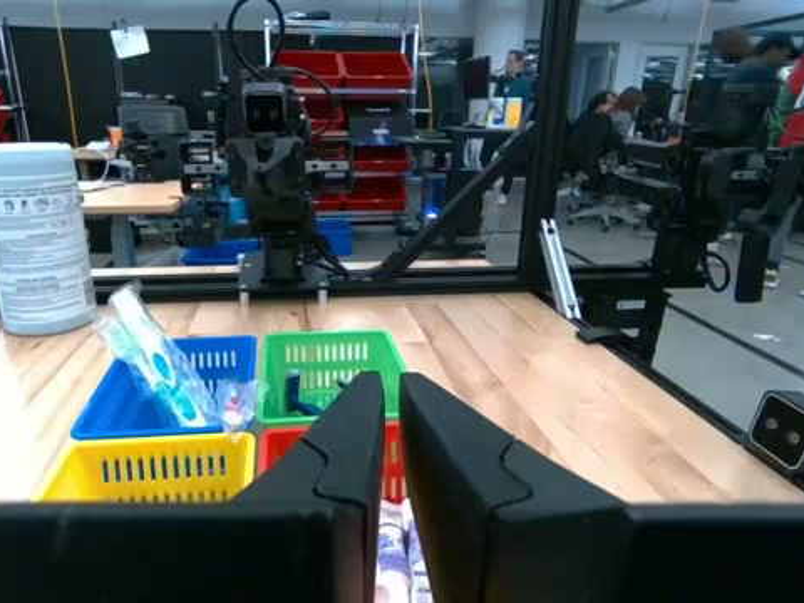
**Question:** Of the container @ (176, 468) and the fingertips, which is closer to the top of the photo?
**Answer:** the fingertips

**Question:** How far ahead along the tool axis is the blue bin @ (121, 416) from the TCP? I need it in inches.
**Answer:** 9.5 inches

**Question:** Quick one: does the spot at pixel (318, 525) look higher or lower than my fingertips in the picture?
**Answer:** lower

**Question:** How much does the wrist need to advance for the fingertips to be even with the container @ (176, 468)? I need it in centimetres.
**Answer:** 18.2 centimetres

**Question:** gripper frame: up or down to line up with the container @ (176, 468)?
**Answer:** down

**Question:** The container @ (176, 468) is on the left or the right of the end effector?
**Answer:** left

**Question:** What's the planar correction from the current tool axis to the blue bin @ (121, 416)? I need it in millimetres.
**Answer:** left by 170 millimetres, then down by 150 millimetres

